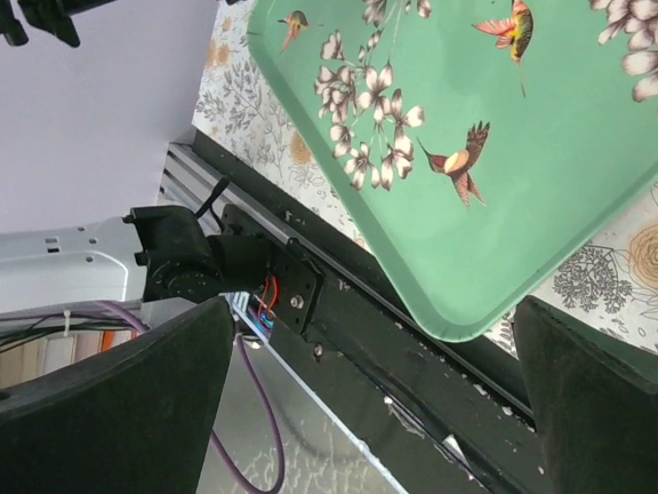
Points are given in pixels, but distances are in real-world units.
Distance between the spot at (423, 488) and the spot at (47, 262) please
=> About 35.2 cm.
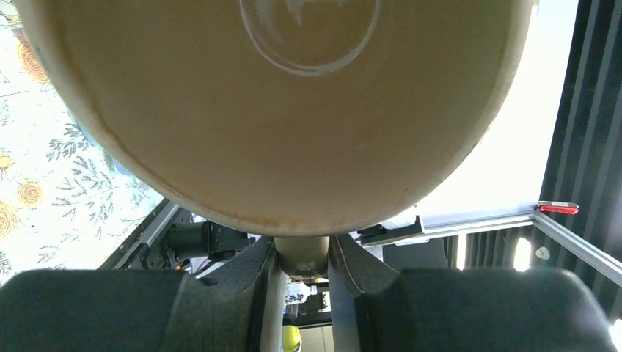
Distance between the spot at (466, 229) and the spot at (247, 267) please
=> About 97.9 cm.
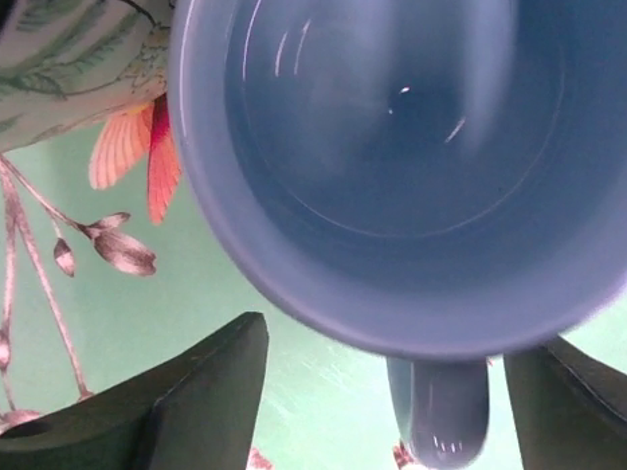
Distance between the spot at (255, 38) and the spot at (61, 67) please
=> About 8.3 cm.
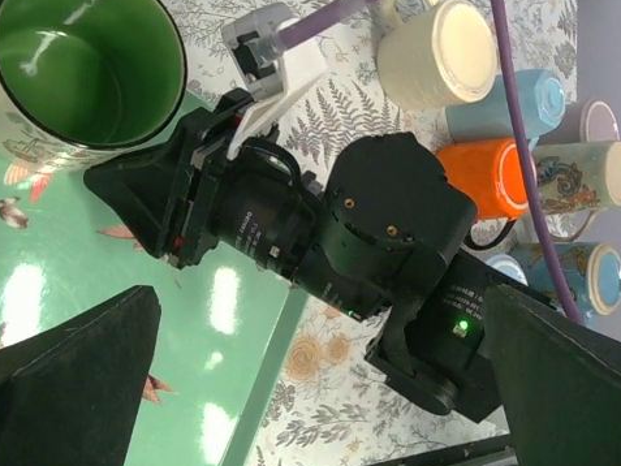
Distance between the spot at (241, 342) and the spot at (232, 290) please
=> About 4.4 cm.
